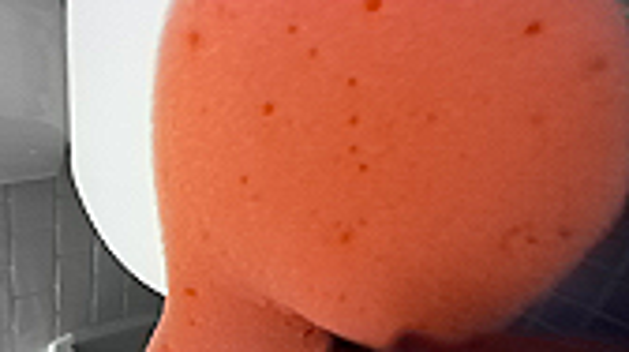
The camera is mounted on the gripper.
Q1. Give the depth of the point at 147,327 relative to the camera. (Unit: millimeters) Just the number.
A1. 974

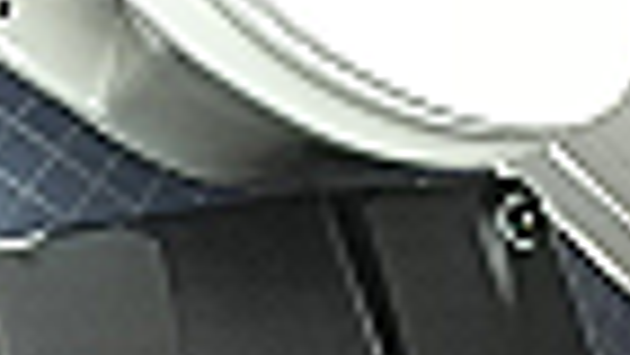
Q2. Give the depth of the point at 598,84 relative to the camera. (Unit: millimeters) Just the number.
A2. 602

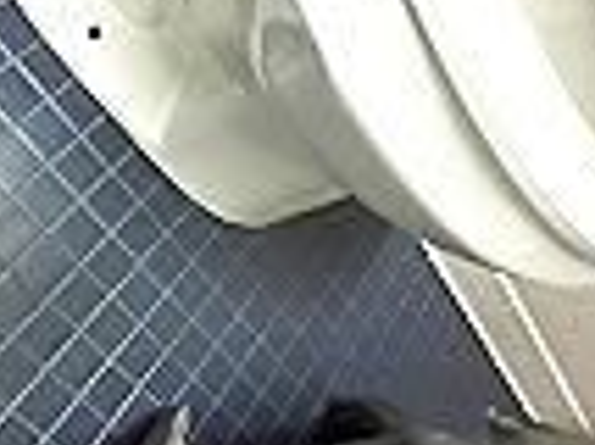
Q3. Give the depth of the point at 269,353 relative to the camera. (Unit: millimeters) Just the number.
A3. 711

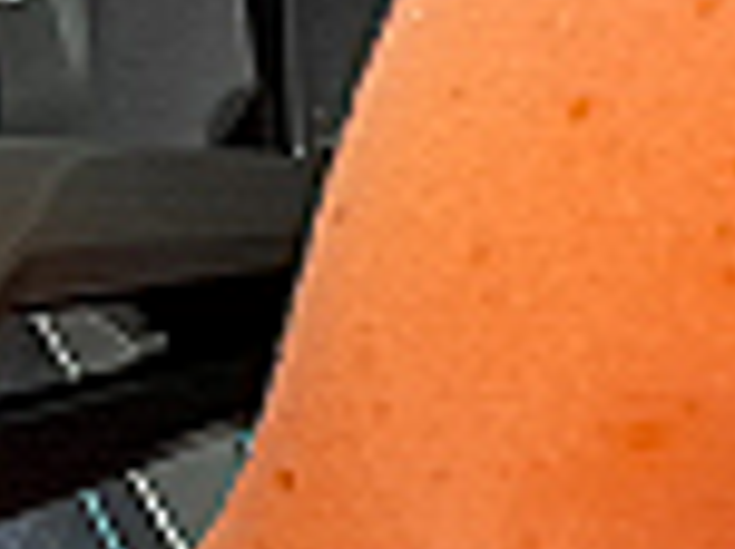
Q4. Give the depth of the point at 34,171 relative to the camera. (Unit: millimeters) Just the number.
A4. 189

